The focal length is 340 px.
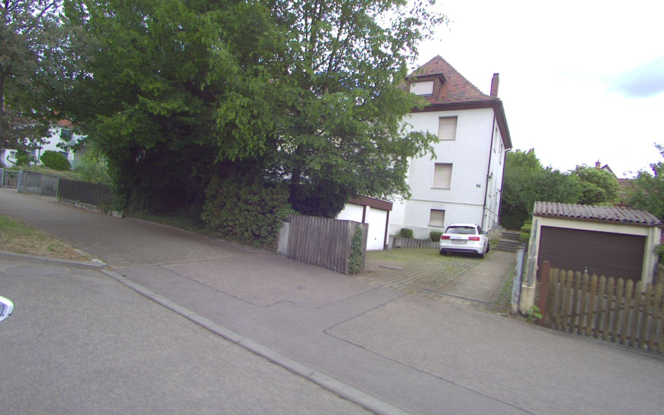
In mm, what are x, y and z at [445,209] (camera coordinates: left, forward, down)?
(-6858, 20946, -411)

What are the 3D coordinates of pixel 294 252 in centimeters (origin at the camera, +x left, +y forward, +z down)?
(100, 879, 89)

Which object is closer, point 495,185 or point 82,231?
point 82,231

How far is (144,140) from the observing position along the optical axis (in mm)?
8812

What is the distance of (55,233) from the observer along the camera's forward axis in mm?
8364

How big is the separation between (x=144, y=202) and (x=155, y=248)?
629cm

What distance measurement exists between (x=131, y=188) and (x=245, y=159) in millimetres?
6692

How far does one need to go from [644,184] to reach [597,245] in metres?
3.05

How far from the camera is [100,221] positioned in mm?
11565

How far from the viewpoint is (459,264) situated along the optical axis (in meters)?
12.4

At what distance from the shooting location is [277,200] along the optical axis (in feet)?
29.8

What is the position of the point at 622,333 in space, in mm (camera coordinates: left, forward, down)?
(-4912, 5805, 1905)

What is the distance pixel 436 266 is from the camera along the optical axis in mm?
11319

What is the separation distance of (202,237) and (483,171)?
53.3ft

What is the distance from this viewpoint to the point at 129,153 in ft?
40.1

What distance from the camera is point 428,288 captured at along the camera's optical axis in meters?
7.67

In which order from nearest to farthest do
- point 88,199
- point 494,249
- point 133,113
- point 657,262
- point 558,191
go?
1. point 133,113
2. point 657,262
3. point 88,199
4. point 494,249
5. point 558,191

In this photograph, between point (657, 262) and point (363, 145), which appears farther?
point (657, 262)

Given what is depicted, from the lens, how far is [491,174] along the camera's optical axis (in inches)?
855

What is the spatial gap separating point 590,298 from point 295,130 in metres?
7.26

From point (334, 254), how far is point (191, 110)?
5.00m

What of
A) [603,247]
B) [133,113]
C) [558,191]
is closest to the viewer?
[133,113]

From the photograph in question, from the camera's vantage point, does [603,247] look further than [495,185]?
No
